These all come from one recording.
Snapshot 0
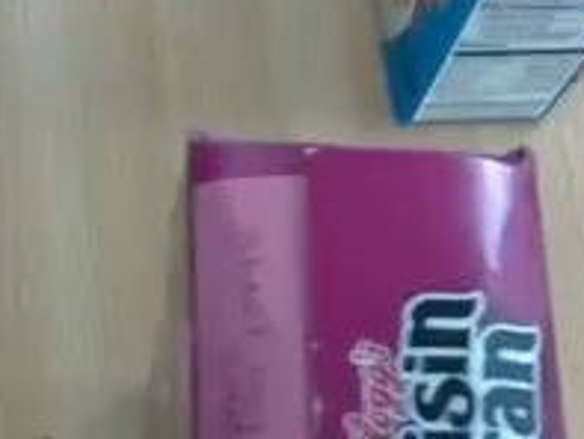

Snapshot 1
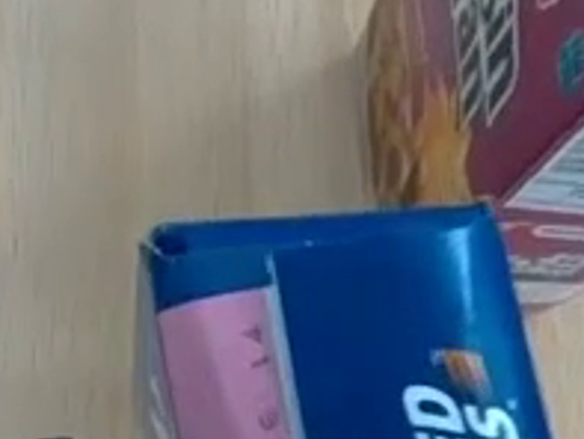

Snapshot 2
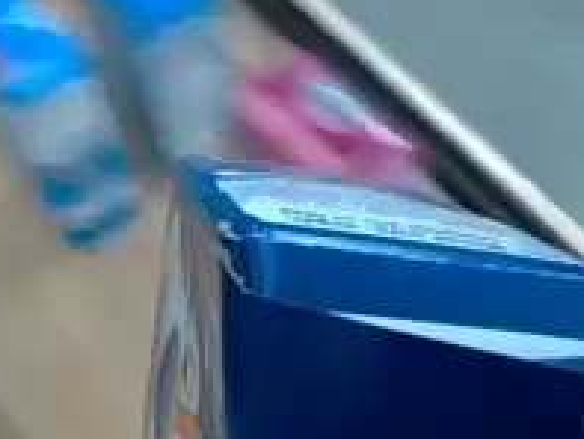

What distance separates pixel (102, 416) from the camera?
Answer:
About 44.7 cm.
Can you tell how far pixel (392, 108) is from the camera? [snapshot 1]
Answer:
About 21.8 cm.
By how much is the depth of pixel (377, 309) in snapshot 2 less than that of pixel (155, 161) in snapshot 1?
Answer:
16.4 cm.
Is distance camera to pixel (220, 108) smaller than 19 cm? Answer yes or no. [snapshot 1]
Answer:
No.
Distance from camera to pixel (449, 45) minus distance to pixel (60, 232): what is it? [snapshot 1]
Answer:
About -5.1 cm.
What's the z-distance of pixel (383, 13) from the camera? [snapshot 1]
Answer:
About 22.8 cm.
